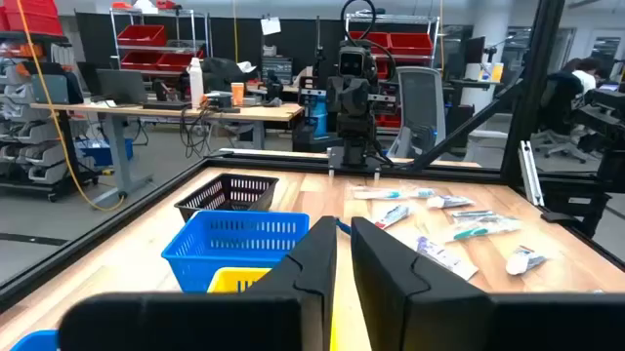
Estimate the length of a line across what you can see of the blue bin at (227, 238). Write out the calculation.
Physical size ≈ 17.5 cm
Opposite edges: (170, 263), (303, 213)
Size in pixels = sqrt((303 - 170)^2 + (263 - 213)^2) = 142 px
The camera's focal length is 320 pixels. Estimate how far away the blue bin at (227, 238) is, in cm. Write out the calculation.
Depth = focal length * physical size / size in pixels = 320 * 17.5 / 142 = 39.4 cm
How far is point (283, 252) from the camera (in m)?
0.44
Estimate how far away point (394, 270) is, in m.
0.07
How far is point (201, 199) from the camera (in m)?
0.51
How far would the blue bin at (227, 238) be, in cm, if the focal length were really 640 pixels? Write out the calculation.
Depth = focal length * physical size / size in pixels = 640 * 17.5 / 142 = 78.9 cm
